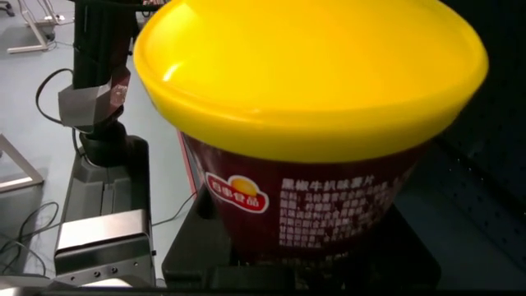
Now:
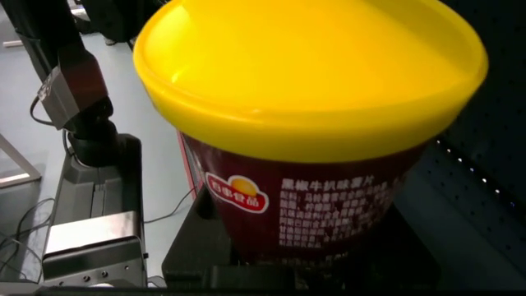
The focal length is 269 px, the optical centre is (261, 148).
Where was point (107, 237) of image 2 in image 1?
[116, 234]
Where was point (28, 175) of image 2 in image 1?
[30, 179]
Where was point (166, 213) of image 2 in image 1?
[168, 217]
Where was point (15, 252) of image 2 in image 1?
[17, 255]
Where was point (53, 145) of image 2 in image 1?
[55, 149]
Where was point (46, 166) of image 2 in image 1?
[49, 170]
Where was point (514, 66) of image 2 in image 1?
[506, 69]
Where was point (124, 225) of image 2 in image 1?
[133, 223]
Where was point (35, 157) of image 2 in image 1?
[38, 161]
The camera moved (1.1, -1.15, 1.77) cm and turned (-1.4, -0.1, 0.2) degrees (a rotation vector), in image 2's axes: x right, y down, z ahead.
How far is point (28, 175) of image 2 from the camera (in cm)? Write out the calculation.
In image 1: (30, 179)
Lens distortion: small
With the camera's turn undone = (30, 179) rotated by (1.4, 0.1, -0.2) degrees = (31, 173)
Parallax in x = 31 - 28 = 3 px, too small to triangulate
Estimated depth ~ 158.5 cm
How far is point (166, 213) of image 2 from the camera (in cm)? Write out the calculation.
In image 1: (168, 217)
Lens distortion: small
With the camera's turn undone = (168, 217) rotated by (1.4, 0.1, -0.2) degrees = (169, 210)
Parallax in x = 169 - 166 = 3 px, too small to triangulate
Estimated depth ~ 140.9 cm
